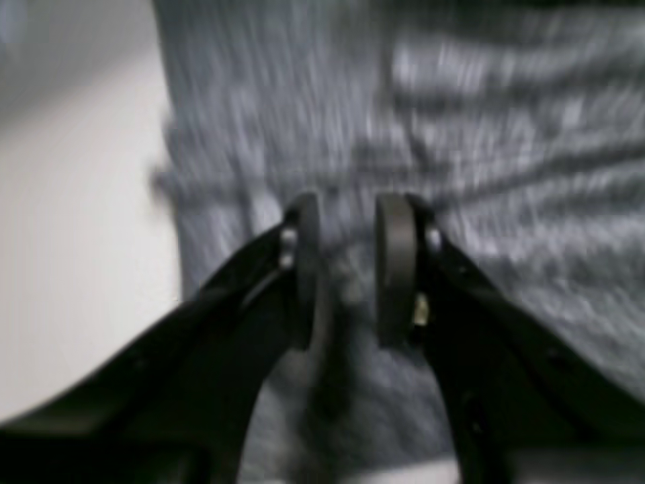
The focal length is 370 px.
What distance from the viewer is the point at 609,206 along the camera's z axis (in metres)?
0.108

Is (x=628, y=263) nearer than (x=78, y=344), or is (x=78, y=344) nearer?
(x=628, y=263)

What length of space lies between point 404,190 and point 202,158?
106 mm

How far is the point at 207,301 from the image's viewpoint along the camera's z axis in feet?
0.254

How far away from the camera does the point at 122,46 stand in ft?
0.786

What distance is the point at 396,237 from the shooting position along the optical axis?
0.290 ft

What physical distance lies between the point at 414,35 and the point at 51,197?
9.06 inches

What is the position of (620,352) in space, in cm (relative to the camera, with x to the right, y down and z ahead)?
(9.0, 3.3, 10.1)

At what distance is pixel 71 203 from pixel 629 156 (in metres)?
0.274

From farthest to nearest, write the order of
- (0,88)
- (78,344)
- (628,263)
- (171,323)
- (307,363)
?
(0,88), (78,344), (307,363), (628,263), (171,323)

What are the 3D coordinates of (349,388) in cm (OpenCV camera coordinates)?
(1.1, 5.5, 13.6)

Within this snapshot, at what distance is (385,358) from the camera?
0.132m

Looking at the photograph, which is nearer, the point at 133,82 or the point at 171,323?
the point at 171,323

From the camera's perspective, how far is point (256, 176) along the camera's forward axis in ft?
0.568

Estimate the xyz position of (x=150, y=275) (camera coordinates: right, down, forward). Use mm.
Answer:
(-85, 17, 190)

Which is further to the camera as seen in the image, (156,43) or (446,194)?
(156,43)

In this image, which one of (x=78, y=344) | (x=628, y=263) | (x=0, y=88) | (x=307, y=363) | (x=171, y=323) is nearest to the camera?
(x=171, y=323)

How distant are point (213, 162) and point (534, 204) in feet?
0.475

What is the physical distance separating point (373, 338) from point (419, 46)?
4.73 inches

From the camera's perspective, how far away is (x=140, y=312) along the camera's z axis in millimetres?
188

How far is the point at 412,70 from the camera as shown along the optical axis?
14.9cm

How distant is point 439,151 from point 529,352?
0.317ft

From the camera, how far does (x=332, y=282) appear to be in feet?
0.482
